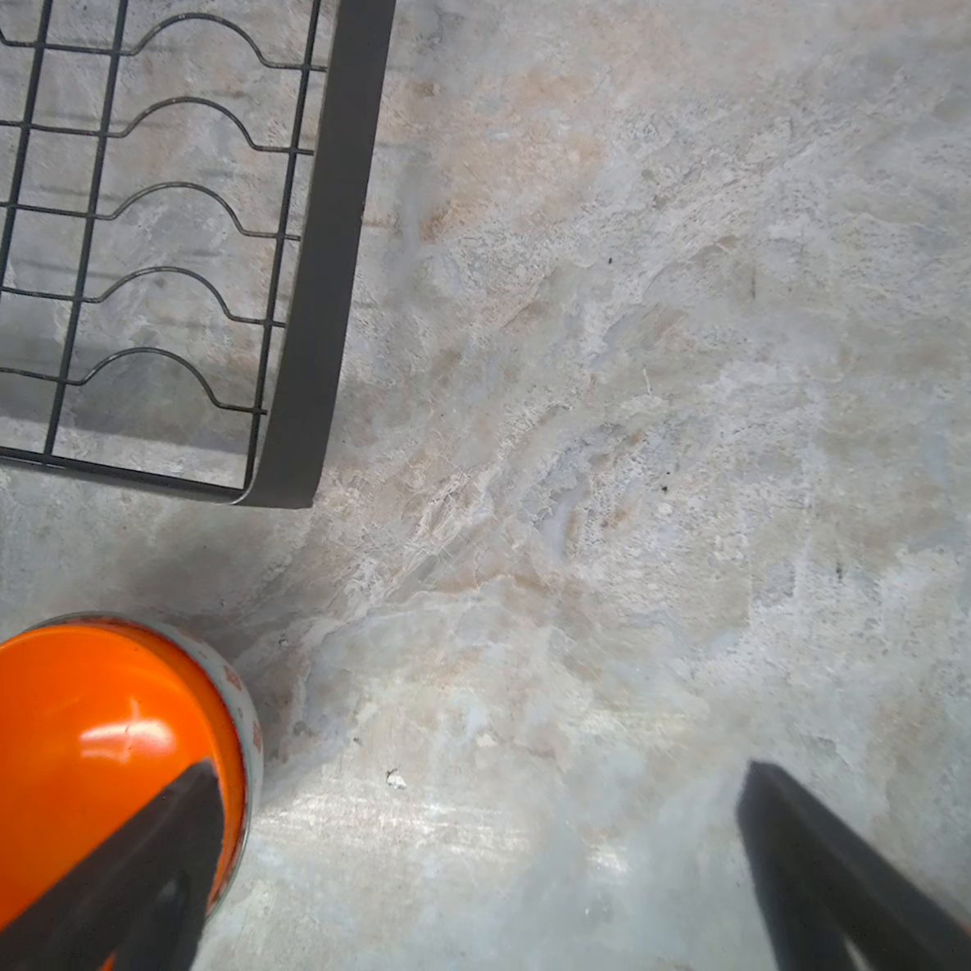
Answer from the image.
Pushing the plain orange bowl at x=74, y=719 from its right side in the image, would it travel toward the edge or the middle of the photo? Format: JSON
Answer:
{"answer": "the edge"}
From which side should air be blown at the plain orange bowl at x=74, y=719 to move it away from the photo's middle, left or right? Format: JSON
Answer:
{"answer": "right"}
